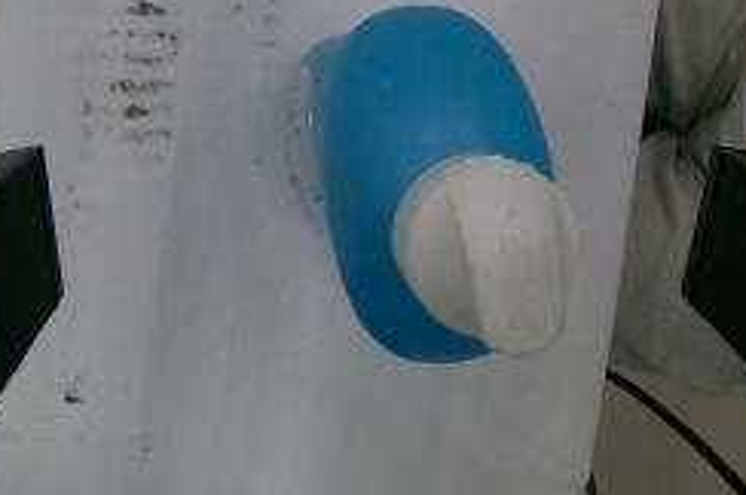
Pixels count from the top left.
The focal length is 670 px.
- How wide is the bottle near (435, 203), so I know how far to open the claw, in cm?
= 5.0
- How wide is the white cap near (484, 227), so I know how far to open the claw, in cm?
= 3.3
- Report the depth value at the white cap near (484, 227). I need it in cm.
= 11.3
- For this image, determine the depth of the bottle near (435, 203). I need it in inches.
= 4.7
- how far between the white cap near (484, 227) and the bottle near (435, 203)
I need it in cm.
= 1.0
